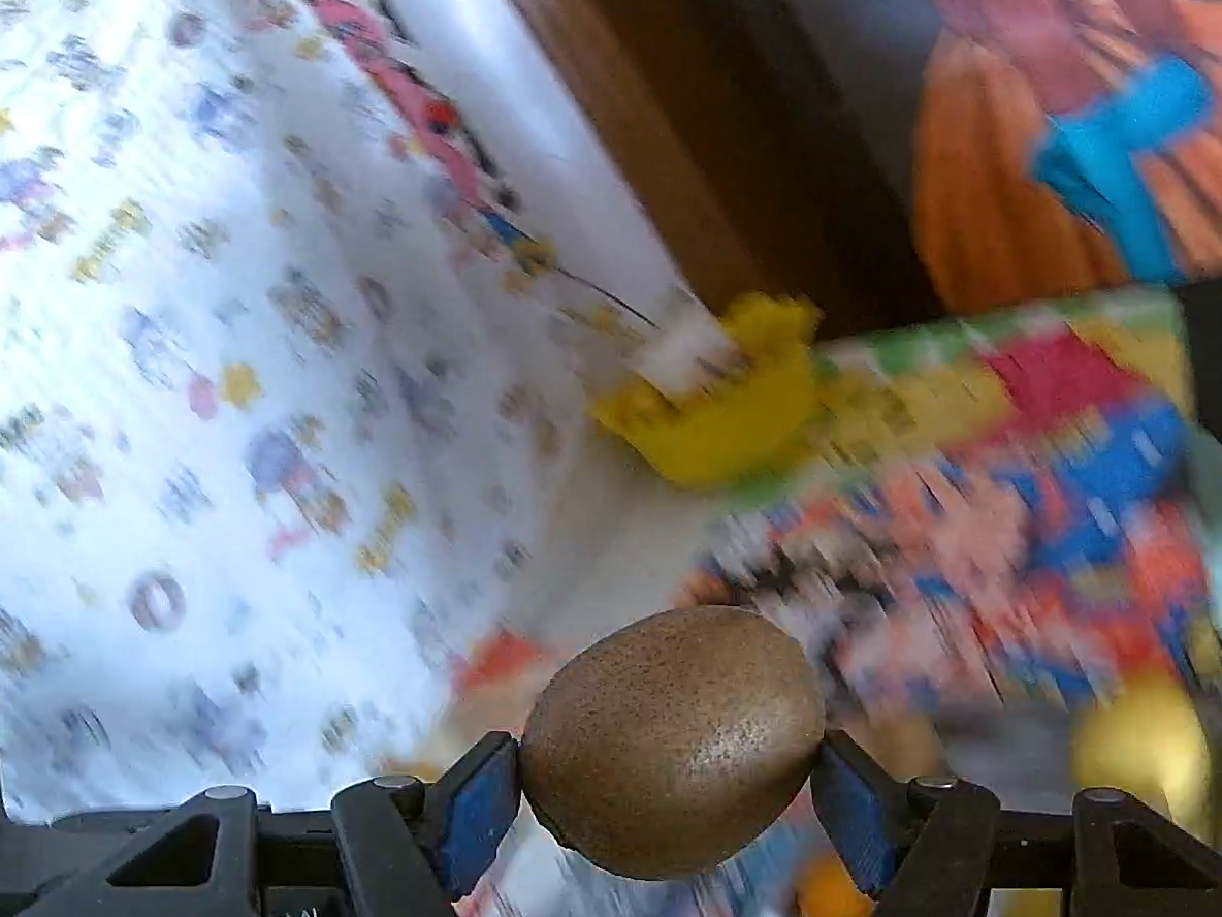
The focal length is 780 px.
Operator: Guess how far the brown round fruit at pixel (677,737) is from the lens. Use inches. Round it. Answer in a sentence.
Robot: In camera coordinates, the brown round fruit at pixel (677,737) has a depth of 5in.
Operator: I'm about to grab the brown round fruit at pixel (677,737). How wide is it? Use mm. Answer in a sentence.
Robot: For the brown round fruit at pixel (677,737), the width is 52mm.
